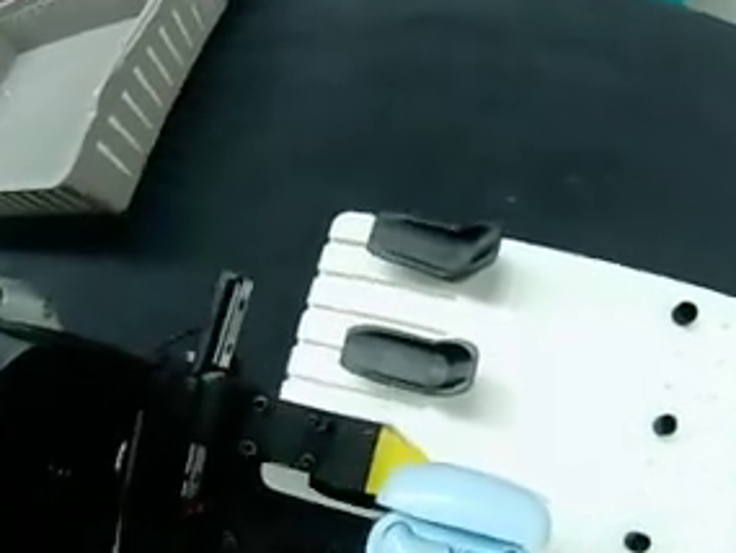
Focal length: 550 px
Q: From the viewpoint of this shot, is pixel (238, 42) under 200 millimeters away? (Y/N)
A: N
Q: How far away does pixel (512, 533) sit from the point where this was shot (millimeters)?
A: 123 millimeters
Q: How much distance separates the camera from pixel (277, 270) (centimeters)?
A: 33 centimeters
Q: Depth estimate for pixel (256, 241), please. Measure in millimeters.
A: 338 millimeters
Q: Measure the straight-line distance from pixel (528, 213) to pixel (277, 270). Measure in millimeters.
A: 150 millimeters
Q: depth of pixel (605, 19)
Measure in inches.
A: 14 inches
